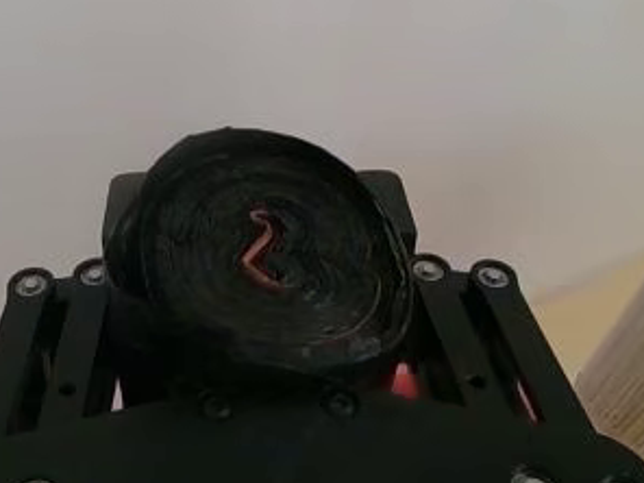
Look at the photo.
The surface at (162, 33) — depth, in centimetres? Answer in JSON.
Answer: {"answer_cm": 30.9}
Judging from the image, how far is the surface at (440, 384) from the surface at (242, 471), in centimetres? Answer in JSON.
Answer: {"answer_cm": 4.4}
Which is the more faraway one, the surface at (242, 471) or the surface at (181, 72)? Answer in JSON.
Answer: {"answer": "surface at (181, 72)"}
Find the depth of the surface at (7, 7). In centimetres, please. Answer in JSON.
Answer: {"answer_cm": 26.9}
